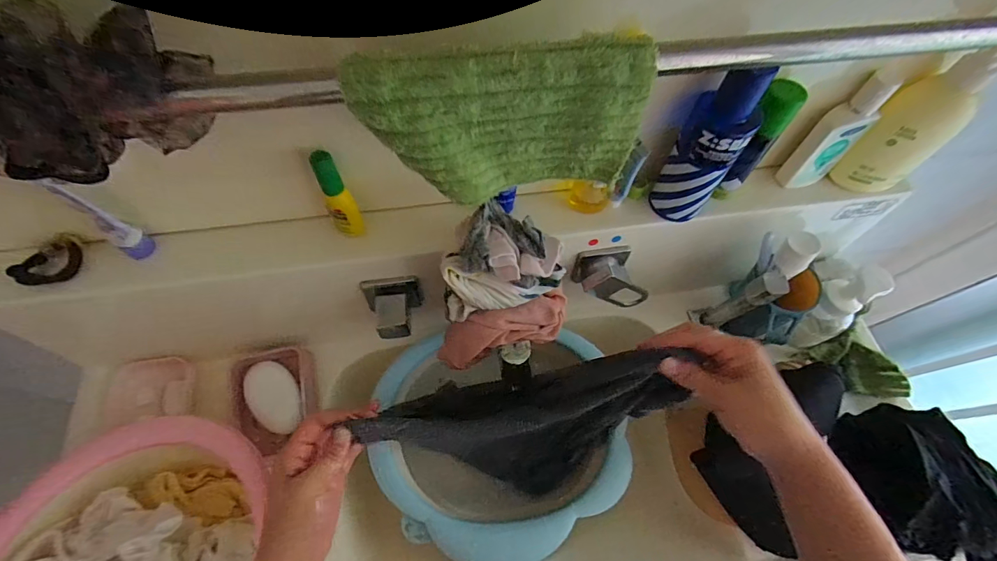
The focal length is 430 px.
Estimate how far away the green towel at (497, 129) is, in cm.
27.2
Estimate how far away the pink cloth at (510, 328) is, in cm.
43.2
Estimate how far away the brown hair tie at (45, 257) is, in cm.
39.8
